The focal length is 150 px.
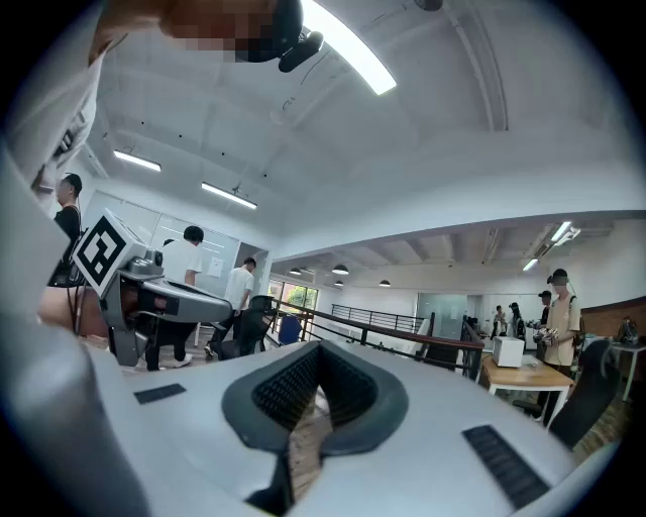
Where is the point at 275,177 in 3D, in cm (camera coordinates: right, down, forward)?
(-105.7, -201.6, 314.9)

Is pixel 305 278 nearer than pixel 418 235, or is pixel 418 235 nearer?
pixel 418 235

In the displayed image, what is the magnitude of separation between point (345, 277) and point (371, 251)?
9.715ft

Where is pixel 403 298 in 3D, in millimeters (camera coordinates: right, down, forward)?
(3716, 1518, 6343)

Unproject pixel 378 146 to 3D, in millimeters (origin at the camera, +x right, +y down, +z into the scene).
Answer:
(969, -2010, 2132)

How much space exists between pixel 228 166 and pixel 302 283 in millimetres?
5400

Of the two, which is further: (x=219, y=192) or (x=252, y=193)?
(x=252, y=193)

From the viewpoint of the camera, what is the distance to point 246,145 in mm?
2341

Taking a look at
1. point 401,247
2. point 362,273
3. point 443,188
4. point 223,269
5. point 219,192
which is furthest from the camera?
point 362,273

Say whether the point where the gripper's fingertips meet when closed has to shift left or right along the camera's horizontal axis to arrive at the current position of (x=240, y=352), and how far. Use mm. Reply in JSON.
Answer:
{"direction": "left", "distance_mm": 815}

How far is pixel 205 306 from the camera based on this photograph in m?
0.140

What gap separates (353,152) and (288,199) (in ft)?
6.713

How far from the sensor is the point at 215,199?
338.6 cm

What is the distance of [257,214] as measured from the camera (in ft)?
13.469

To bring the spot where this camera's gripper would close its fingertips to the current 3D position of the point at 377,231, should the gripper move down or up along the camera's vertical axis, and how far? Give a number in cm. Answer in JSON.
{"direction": "up", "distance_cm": 51.0}

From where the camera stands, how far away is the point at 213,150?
7.765ft

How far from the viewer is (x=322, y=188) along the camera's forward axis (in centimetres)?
334.7

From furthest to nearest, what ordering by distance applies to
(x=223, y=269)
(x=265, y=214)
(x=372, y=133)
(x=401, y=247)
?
(x=401, y=247), (x=265, y=214), (x=223, y=269), (x=372, y=133)

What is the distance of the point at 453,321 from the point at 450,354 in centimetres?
150.6

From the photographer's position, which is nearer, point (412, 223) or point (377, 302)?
point (412, 223)

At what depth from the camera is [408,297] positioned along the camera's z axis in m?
6.193

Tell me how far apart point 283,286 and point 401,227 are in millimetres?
6047

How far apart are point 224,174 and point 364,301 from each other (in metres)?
7.661

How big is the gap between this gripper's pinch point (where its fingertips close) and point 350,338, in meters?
2.184

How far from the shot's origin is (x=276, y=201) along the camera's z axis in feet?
12.863

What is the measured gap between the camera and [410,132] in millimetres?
1708

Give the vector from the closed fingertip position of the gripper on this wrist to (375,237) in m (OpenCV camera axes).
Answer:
(0.755, -0.422, 1.889)
